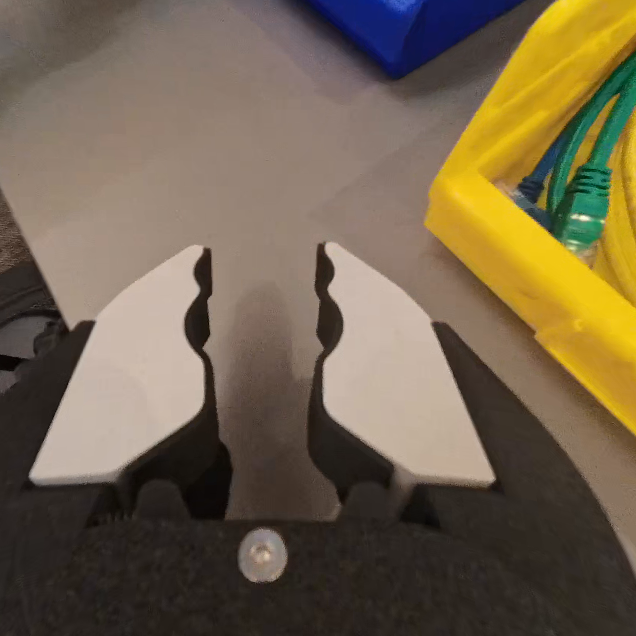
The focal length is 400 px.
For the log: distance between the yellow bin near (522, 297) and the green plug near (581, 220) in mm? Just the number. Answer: 34
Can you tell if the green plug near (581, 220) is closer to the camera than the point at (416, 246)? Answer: Yes.
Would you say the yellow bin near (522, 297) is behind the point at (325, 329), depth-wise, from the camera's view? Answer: Yes.
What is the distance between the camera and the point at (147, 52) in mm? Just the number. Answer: 209
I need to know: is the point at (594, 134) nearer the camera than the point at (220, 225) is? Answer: No.
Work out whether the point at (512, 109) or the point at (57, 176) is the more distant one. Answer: point at (57, 176)
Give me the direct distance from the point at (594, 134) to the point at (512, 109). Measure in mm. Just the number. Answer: 125
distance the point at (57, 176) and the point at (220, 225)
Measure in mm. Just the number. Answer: 90
